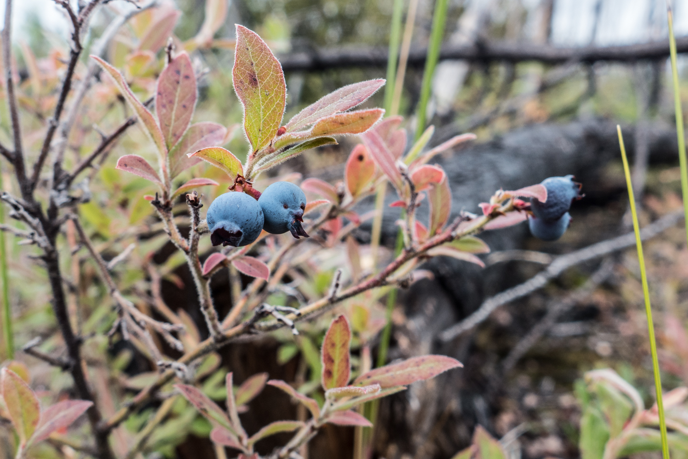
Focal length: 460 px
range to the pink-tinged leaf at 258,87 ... 8 cm
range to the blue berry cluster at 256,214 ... 7 cm
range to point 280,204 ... 7 cm
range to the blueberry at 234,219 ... 7 cm
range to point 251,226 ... 7 cm
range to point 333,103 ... 8 cm
